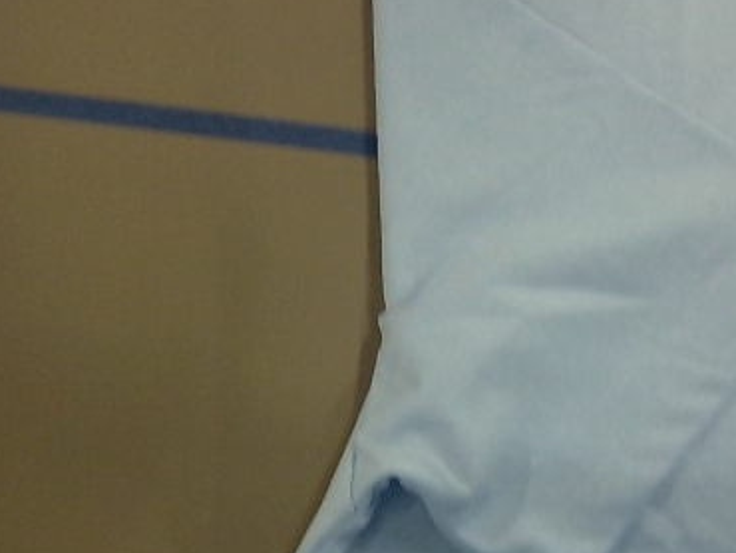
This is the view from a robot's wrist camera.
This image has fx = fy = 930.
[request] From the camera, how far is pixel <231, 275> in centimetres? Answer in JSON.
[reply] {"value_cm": 32.8}
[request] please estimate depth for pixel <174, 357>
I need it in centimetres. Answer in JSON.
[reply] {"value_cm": 31.9}
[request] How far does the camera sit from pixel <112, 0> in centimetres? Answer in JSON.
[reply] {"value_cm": 35.7}
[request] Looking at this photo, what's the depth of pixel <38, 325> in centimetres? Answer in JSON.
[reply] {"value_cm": 32.0}
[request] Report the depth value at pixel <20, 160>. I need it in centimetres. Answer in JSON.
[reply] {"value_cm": 33.7}
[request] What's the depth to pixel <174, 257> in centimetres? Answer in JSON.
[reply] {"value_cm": 32.9}
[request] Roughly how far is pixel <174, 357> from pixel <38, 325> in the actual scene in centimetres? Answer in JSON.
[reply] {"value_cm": 4.8}
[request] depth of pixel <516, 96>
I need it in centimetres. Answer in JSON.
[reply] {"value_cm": 34.9}
